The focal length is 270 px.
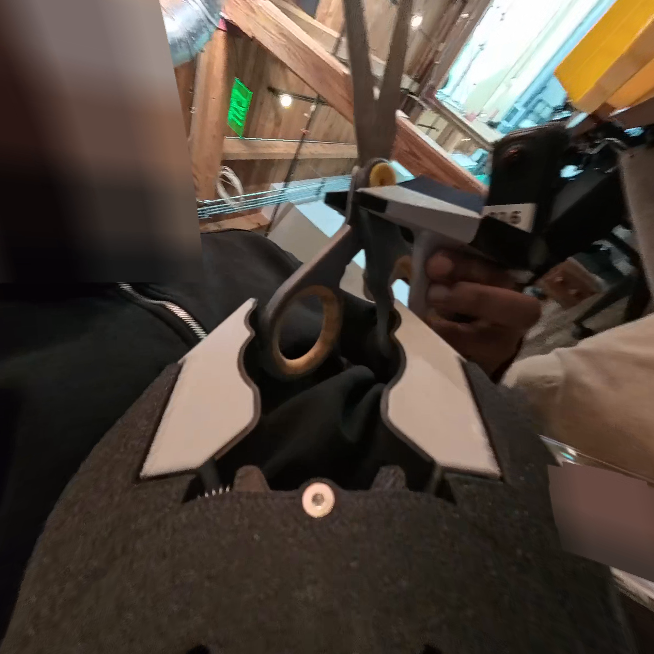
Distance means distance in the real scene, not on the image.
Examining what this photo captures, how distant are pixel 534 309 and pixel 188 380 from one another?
0.176 meters

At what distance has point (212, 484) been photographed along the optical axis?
0.063 meters

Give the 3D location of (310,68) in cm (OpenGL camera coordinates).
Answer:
(-10.1, 161.4, -171.4)

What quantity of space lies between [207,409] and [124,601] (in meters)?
0.039

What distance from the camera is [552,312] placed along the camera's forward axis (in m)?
1.696

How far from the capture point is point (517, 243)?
14.7cm

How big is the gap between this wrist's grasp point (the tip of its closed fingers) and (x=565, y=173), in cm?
123.5

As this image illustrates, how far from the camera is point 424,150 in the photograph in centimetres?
157.9

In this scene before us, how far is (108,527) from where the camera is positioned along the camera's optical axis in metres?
0.052

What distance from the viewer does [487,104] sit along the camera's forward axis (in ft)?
16.144

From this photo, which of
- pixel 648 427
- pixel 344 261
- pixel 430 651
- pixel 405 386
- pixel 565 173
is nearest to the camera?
pixel 430 651

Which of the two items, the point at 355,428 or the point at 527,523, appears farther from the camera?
the point at 355,428

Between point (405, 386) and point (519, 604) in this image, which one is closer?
point (519, 604)

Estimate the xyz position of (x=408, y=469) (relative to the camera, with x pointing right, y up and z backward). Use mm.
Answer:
(21, -36, -70)

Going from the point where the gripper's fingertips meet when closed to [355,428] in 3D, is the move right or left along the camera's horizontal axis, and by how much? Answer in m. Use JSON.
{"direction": "right", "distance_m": 0.021}

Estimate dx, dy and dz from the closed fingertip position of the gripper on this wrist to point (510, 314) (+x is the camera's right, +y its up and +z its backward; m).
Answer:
(0.104, -0.007, -0.003)

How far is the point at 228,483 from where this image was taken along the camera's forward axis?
0.219 feet

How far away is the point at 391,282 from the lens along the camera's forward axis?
15.6 cm

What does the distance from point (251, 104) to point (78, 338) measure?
13.088 ft

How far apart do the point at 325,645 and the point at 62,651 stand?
0.035 m

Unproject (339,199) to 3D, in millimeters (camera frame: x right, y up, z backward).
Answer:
(6, 63, -134)

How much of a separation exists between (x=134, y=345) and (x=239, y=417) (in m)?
0.169

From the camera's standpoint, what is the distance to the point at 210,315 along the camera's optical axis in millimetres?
244

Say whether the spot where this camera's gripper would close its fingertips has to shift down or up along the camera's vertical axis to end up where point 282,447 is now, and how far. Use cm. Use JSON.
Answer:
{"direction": "down", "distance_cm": 9.8}

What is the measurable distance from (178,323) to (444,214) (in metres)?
0.201

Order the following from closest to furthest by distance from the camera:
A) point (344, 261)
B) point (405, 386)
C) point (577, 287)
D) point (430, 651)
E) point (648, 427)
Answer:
point (430, 651), point (405, 386), point (344, 261), point (648, 427), point (577, 287)

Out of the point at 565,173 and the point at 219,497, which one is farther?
the point at 565,173
